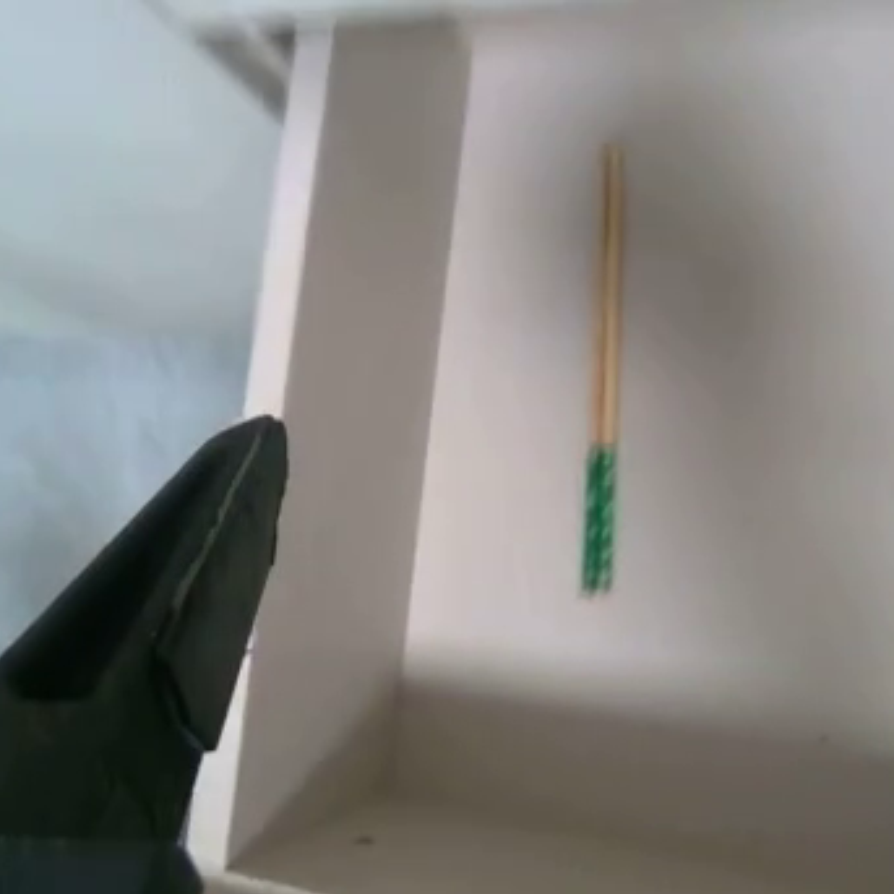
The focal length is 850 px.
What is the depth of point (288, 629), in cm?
35.1
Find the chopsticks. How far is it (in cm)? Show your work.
Pixel: (608, 366)
Edges: (596, 595), (617, 150)
Apparent size = sqrt((617 - 596)^2 + (595 - 150)^2) = 445 px
Physical size ≈ 22.6 cm
Distance from the camera = focal length * physical size / apparent size = 850 * 22.6 / 445 = 43.2 cm
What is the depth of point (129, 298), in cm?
73.9
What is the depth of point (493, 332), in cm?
44.8
